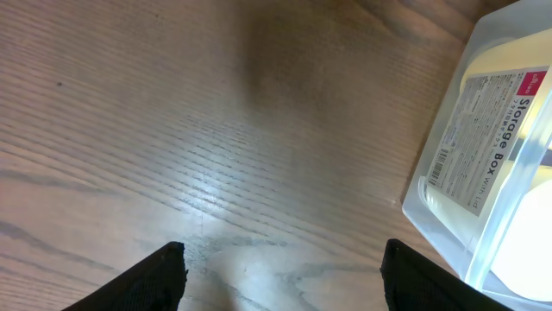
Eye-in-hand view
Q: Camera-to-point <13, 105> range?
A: 19.9 centimeters
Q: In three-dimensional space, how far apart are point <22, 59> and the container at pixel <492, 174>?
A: 30.0 centimeters
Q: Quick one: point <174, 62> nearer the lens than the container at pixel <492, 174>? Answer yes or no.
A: no
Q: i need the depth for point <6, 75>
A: 19.4 centimeters
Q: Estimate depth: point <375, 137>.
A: 22.3 centimeters
